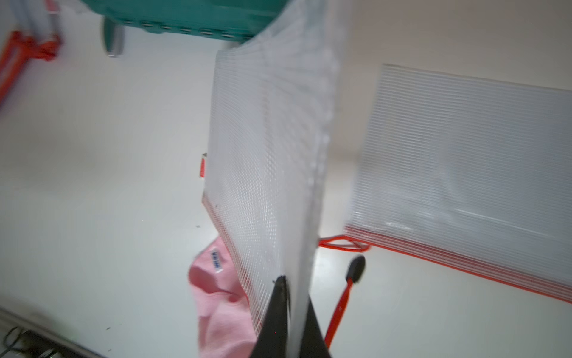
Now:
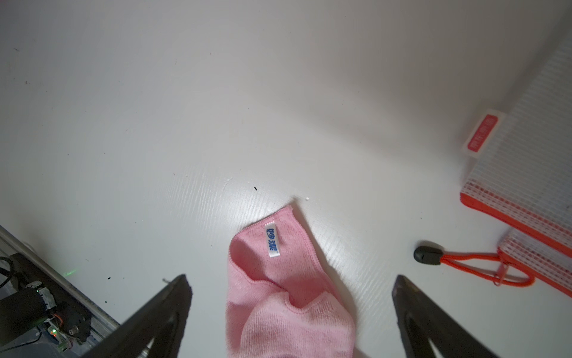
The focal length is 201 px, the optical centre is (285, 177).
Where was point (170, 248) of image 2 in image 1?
[147, 289]
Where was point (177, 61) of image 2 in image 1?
[120, 155]
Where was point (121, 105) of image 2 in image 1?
[89, 193]
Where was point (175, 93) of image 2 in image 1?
[124, 177]
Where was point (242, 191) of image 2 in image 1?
[185, 232]
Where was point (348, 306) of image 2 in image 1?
hidden
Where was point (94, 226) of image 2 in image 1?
[87, 289]
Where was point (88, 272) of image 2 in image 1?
[89, 329]
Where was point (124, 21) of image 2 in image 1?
[79, 136]
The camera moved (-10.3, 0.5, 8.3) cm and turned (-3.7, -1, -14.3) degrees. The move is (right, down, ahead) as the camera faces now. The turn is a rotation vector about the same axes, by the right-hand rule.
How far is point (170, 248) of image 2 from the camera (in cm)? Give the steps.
In image 1: (147, 289)
Lens distortion: small, but non-square pixels can throw off triangulation
Depth by eye ~ 24.8 cm
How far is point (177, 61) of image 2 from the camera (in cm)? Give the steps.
In image 1: (120, 155)
Lens distortion: small, but non-square pixels can throw off triangulation
Depth by eye ~ 19.9 cm
